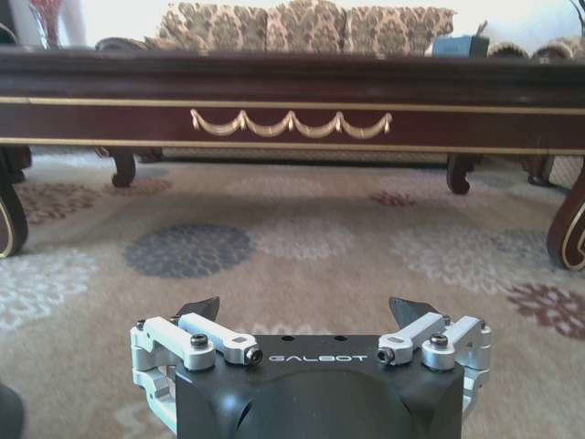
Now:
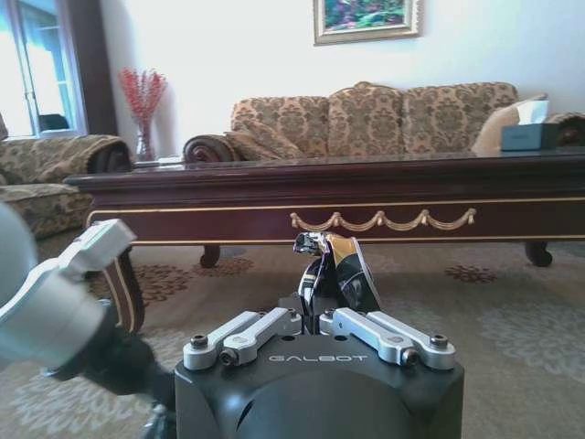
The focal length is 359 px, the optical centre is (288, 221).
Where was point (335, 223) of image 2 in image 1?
[242, 126]
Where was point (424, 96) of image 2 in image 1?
[368, 16]
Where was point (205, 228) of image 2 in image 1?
[90, 125]
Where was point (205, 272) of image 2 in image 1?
[117, 191]
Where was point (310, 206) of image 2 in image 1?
[213, 103]
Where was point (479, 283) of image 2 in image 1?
[399, 207]
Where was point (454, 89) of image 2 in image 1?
[399, 11]
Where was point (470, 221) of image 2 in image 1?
[386, 129]
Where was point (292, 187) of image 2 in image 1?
[191, 79]
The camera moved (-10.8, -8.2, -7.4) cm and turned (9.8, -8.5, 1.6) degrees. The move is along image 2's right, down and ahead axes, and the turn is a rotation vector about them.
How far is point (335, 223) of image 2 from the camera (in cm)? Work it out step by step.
Match in image 1: (242, 126)
Lens distortion: small
Corrected for the turn = (242, 126) rotated by (-9.8, 8.5, -1.6) degrees = (294, 191)
Disparity in x = 294 − 335 = -41 px
Pixels from centre = 294 − 288 = 6 px
Depth = (focal length × move right − pixels from centre × move ahead) ÷ disparity = (359 × (-10.8) − 6 × (-7.4)) ÷ (-41) = (-3877.2 − (-44.4)) ÷ (-41) = -3832.8 ÷ (-41) = 93.5 cm
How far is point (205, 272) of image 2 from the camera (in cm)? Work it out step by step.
Match in image 1: (117, 191)
Lens distortion: small
Corrected for the turn = (117, 191) rotated by (-9.8, 8.5, -1.6) degrees = (178, 256)
Disparity in x = 178 − 205 = -27 px
Pixels from centre = 178 − 288 = -110 px
Depth = (focal length × move right − pixels from centre × move ahead) ÷ disparity = (359 × (-10.8) − (-110) × (-7.4)) ÷ (-27) = (-3877.2 − 814) ÷ (-27) = -4691.2 ÷ (-27) = 173.7 cm
